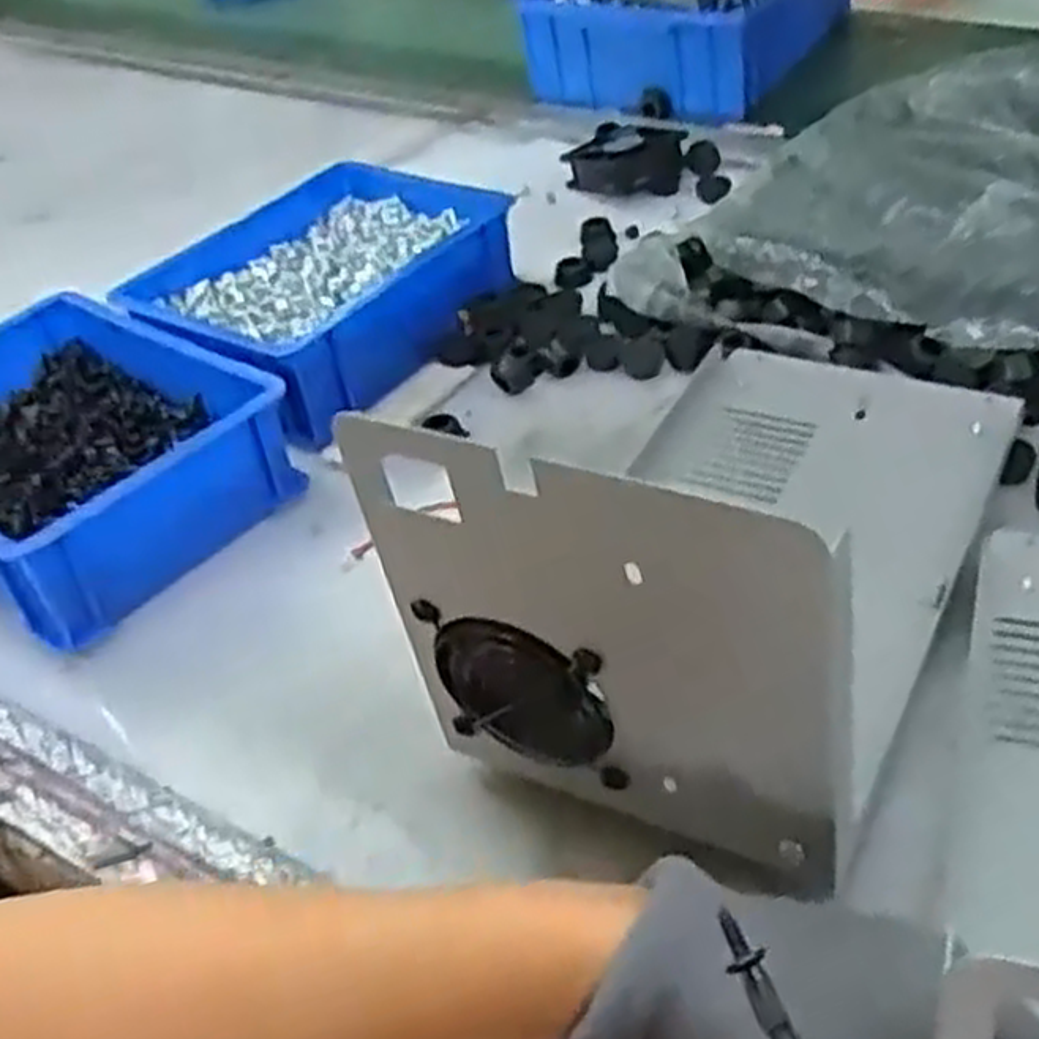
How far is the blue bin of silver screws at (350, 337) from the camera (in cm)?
70.8
